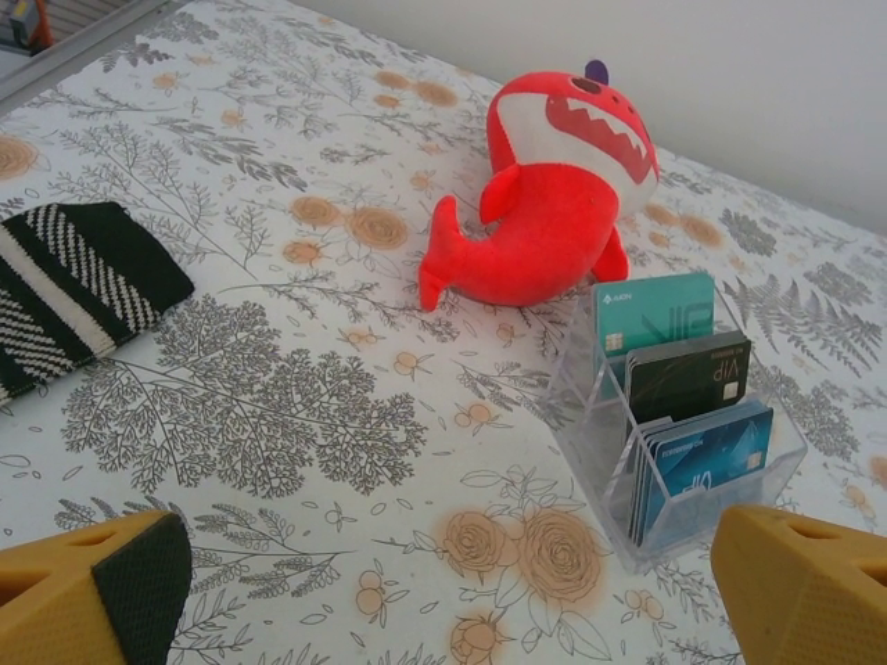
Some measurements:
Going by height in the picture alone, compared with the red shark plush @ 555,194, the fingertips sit lower.
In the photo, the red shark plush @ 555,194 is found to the right of the gripper.
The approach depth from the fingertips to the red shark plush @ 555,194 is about 10.2 inches.
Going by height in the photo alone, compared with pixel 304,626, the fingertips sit higher.
